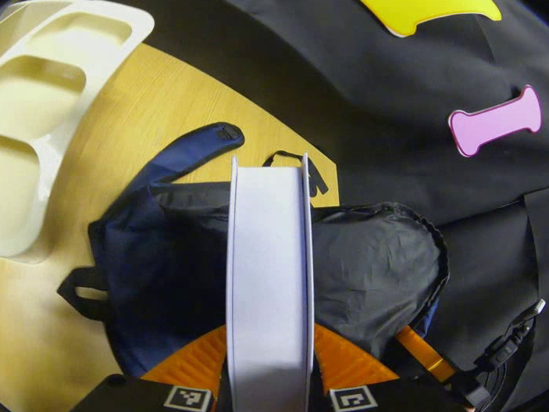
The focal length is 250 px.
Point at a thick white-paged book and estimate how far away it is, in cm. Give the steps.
Location: (271, 287)
Opposite edges: (226, 302), (313, 302)
Apparent size = 313 − 226 = 87 px
Actual size ≈ 3.9 cm
Distance from the camera = focal length × actual size / apparent size = 250 × 3.9 / 87 = 11.2 cm
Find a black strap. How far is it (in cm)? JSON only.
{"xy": [316, 183], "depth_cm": 55.7}
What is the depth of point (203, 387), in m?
0.072
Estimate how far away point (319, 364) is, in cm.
9.1
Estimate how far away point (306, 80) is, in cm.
37.9
